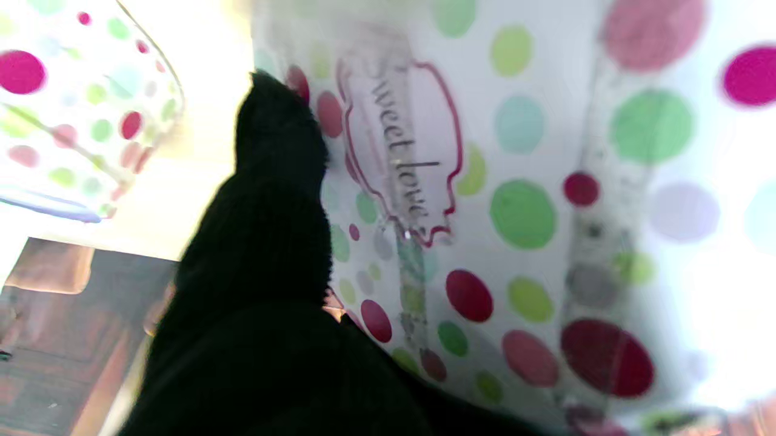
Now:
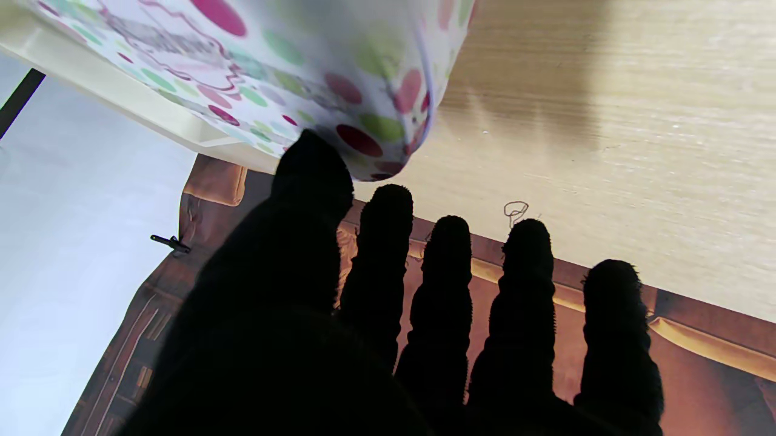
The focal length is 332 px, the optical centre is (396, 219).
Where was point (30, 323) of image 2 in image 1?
out of view
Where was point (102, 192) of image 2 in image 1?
out of view
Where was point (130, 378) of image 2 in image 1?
out of view
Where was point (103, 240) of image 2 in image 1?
out of view
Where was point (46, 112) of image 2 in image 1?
out of view
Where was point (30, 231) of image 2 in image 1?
out of view
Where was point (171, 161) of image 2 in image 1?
out of view
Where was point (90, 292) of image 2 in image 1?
out of view
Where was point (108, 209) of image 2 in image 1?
out of view
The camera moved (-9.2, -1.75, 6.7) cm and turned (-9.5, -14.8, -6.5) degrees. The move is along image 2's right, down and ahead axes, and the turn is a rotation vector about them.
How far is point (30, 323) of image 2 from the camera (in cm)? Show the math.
In image 1: out of view, so can't triangulate
Depth by eye ≈ 81.8 cm
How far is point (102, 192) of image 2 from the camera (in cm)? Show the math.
In image 1: out of view, so can't triangulate
Depth by eye ≈ 87.5 cm
